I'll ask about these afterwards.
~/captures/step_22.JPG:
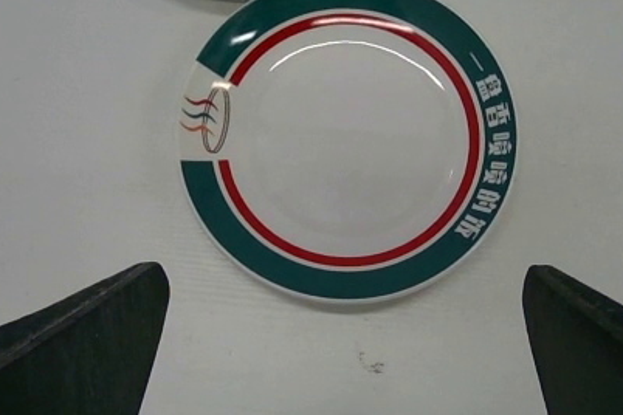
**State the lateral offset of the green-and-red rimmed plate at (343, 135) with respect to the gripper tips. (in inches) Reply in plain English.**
For the green-and-red rimmed plate at (343, 135): 0.4 in to the left.

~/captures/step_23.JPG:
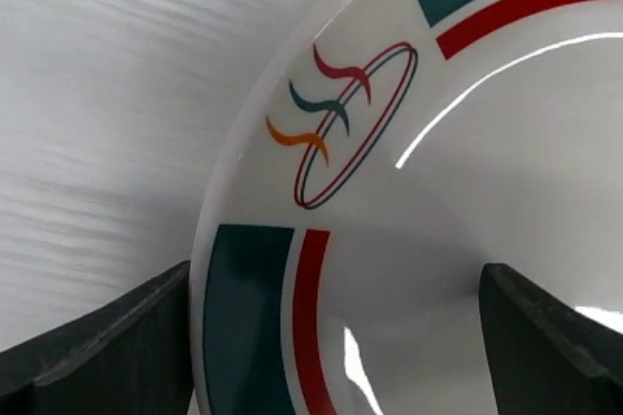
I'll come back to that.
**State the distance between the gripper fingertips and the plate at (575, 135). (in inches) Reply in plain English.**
Around 2.5 in, I'd say.

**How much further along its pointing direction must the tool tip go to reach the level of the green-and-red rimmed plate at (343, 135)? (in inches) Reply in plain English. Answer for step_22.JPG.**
The green-and-red rimmed plate at (343, 135): 7.4 in.

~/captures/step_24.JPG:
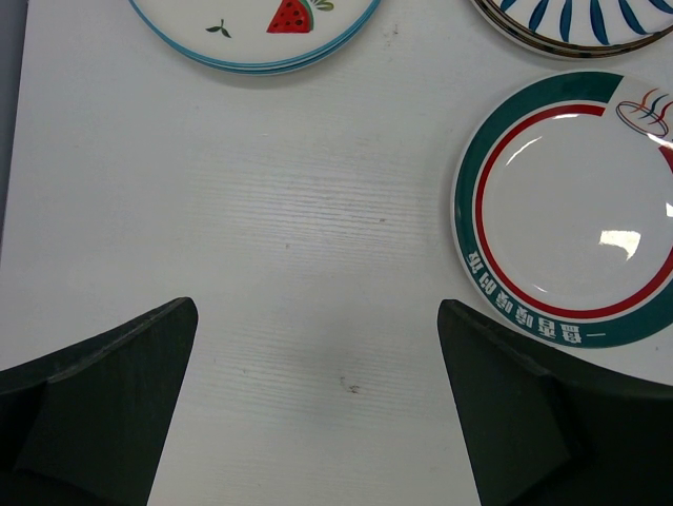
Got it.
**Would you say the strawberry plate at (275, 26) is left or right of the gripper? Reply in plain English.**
Left!

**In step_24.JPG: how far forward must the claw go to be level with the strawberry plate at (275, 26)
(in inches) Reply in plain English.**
The strawberry plate at (275, 26): 9.3 in.

